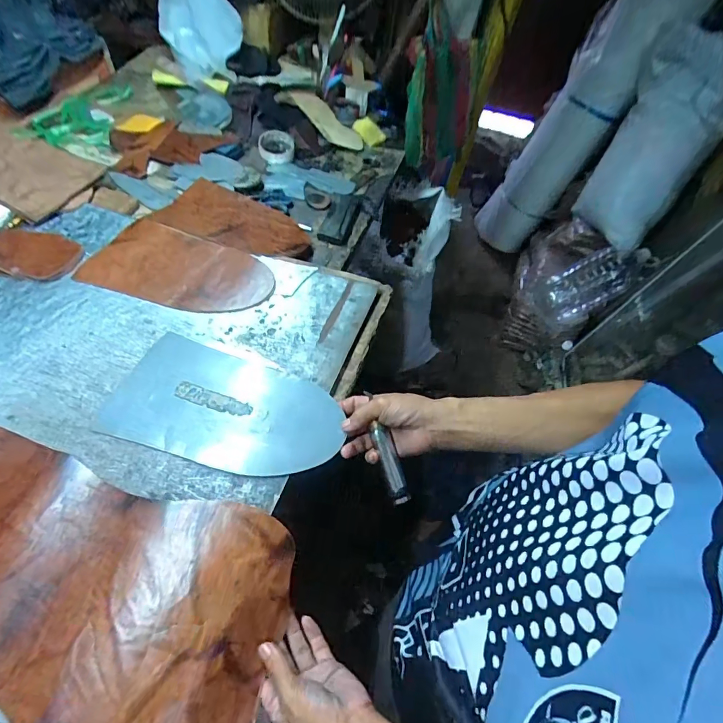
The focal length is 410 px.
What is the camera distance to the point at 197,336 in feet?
1.994

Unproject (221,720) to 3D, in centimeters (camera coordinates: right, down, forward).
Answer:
(-12.8, 32.9, 37.6)

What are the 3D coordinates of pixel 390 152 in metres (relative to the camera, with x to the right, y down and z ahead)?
(0.073, -0.521, 1.022)

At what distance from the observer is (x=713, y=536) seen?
0.577 feet

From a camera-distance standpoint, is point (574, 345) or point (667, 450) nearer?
point (667, 450)

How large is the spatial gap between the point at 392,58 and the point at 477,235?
128.1 centimetres

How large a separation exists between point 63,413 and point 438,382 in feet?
4.445

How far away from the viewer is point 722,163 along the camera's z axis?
146.5 cm

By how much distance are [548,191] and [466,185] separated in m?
0.746

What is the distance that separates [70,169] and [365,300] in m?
0.636

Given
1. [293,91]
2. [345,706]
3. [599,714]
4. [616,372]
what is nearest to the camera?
[599,714]

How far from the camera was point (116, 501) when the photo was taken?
1.499 feet

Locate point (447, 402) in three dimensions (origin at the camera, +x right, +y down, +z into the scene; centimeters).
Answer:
(10.1, 4.8, 48.2)

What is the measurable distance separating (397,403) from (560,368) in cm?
138.7

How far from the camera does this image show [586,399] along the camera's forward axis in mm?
438

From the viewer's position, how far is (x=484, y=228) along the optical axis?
2123 millimetres

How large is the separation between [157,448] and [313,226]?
50.2 centimetres

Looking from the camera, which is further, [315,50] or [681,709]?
[315,50]

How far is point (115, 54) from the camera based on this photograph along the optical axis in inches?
48.62

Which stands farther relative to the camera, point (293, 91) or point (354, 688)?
point (293, 91)

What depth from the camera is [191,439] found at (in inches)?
20.08

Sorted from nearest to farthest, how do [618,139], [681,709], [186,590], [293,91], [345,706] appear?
[681,709] < [345,706] < [186,590] < [293,91] < [618,139]

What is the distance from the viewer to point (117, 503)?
0.455 meters
